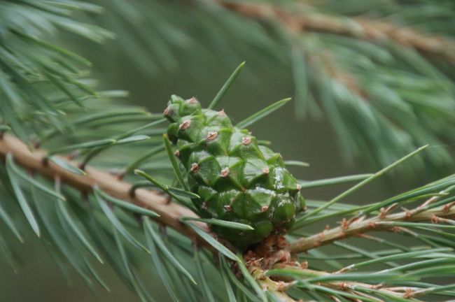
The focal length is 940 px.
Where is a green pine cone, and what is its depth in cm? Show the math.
Position in the image: (232, 173)
Edge pixels: (169, 101), (284, 231)
Size in the image = √((284 − 169)² + (231 − 101)²) = 174 px
True size ≈ 3.9 cm
Depth = focal length × true size ÷ size in the image = 940 × 3.9 ÷ 174 = 21.1 cm
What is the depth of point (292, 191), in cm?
21.3
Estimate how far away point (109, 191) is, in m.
0.243
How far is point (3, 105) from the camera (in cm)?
22.8
